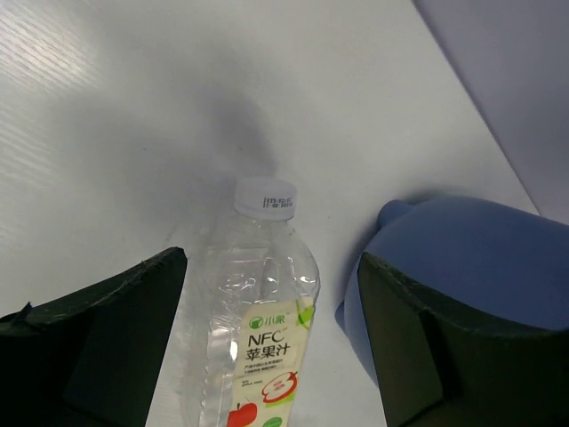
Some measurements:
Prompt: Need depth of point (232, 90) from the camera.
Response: 9.1 inches.

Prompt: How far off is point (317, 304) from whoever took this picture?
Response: 13.5 inches.

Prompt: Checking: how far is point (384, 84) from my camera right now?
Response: 11.0 inches.

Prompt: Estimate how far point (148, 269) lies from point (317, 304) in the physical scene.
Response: 9.9 inches.

